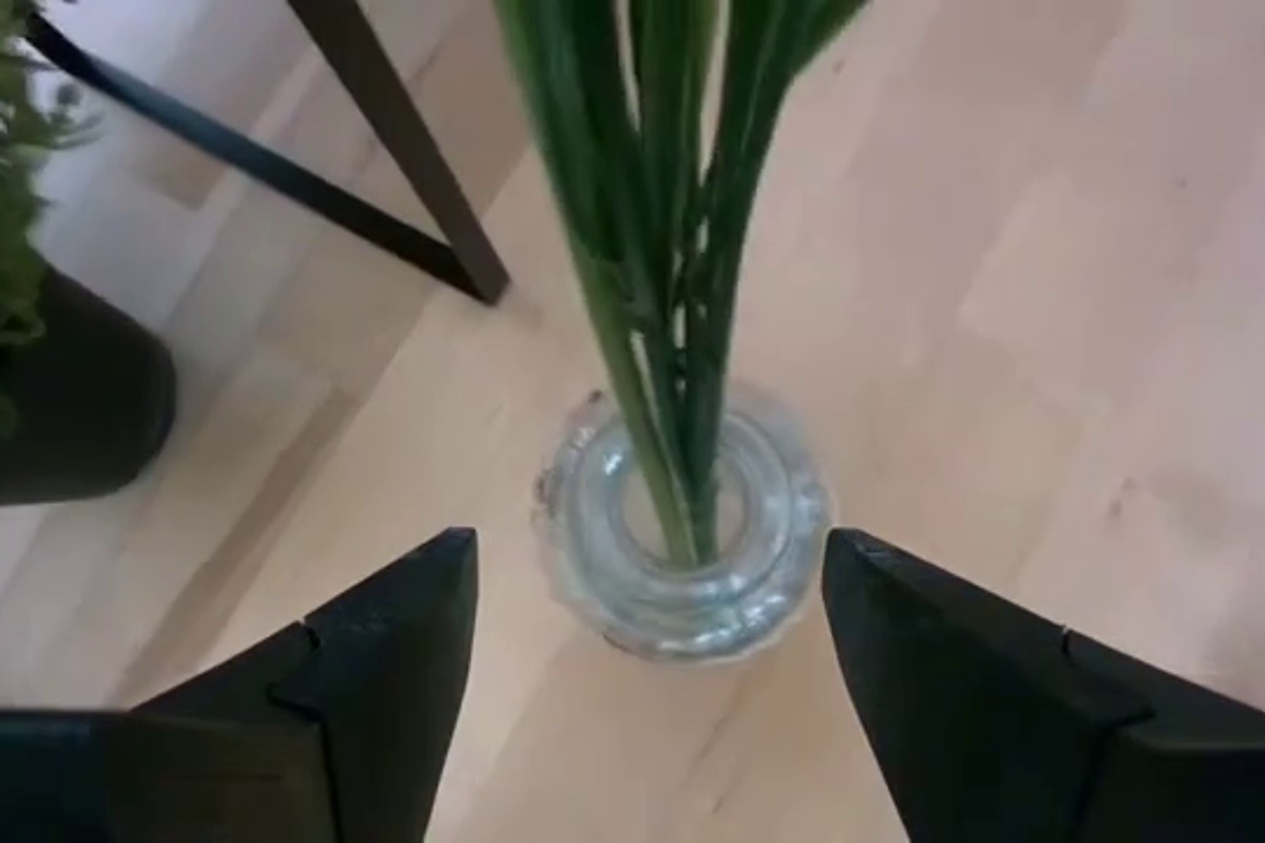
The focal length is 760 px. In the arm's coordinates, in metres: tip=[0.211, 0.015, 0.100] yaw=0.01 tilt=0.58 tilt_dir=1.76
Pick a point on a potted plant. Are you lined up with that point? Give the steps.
Potted plant: at (687, 595)
Where the gripper would land: (637, 579)
Offset right in the picture ~ 0.010 m
Offset up in the picture ~ -0.004 m
Picture right, in the arm's axes = (cos(yaw), sin(yaw)) = (cos(0.01), sin(0.01)) = (1.000, 0.010)
Picture up, in the arm's axes = (-sin(yaw), cos(yaw)) = (-0.010, 1.000)
Move = offset right * picture right + offset up * picture up = 0.010 * (1.000, 0.010) + (-0.004) * (-0.010, 1.000) = (0.010, -0.004) m
Goal = tip + move = (0.211, 0.015) + (0.010, -0.004) = (0.221, 0.011) m
Distance to move = sqrt(0.010**2 + (-0.004)**2) = 0.011 m
Lined up (within 0.02 m)? 0.011 < 0.02, so yes
